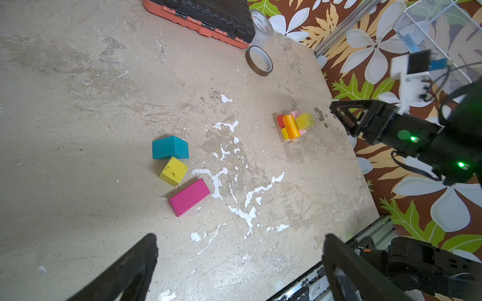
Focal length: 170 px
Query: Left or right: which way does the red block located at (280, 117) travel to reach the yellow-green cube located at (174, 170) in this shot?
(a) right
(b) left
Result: b
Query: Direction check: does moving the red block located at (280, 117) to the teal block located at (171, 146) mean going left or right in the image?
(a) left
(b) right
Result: a
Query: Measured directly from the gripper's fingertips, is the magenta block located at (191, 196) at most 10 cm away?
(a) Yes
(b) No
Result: b
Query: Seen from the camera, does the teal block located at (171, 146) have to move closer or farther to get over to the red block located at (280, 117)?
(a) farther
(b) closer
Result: a
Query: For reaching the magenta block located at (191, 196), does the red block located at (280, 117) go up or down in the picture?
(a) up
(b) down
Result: b
